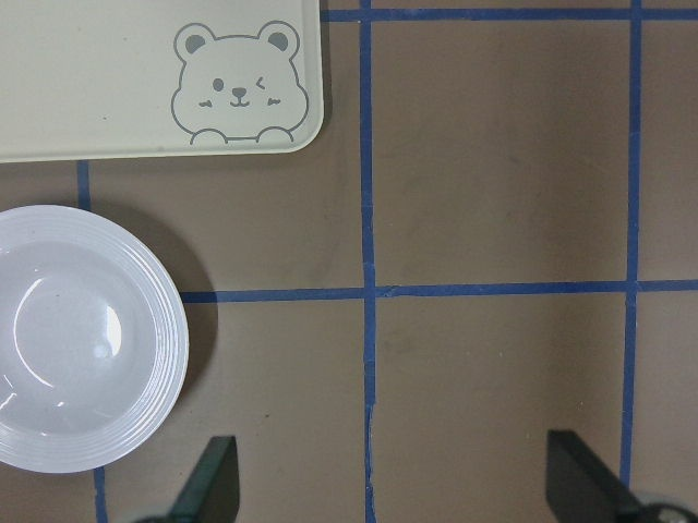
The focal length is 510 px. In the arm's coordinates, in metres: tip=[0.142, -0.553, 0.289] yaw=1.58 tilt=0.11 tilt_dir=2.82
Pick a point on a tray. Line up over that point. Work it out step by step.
Tray: at (110, 78)
Spot straight below the gripper: (354, 321)
Offset right in the image: about -0.203 m
Offset up in the image: about 0.215 m
Image right, in the arm's axes = (cos(yaw), sin(yaw)) = (cos(1.58), sin(1.58)) = (-0.009, 1.000)
Image up, in the arm's axes = (-sin(yaw), cos(yaw)) = (-1.000, -0.009)
Move = offset right * image right + offset up * image up = -0.203 * (-0.009, 1.000) + 0.215 * (-1.000, -0.009) = (-0.213, -0.205) m
Target = tip + move = (0.142, -0.553) + (-0.213, -0.205) = (-0.071, -0.758) m
Length of the move = sqrt((-0.213)^2 + (-0.205)^2) = 0.296 m
Already lined up (within 0.02 m)? 0.296 >= 0.02, so no
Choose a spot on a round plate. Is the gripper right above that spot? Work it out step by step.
Round plate: at (95, 338)
Spot straight below the gripper: (354, 321)
Offset right in the image: about -0.230 m
Offset up in the image: about -0.008 m
Image right, in the arm's axes = (cos(yaw), sin(yaw)) = (cos(1.58), sin(1.58)) = (-0.009, 1.000)
Image up, in the arm's axes = (-sin(yaw), cos(yaw)) = (-1.000, -0.009)
Move = offset right * image right + offset up * image up = -0.230 * (-0.009, 1.000) + (-0.008) * (-1.000, -0.009) = (0.010, -0.230) m
Target = tip + move = (0.142, -0.553) + (0.010, -0.230) = (0.152, -0.783) m
Length of the move = sqrt(0.010^2 + (-0.230)^2) = 0.230 m
Lined up (within 0.02 m)? 0.230 >= 0.02, so no
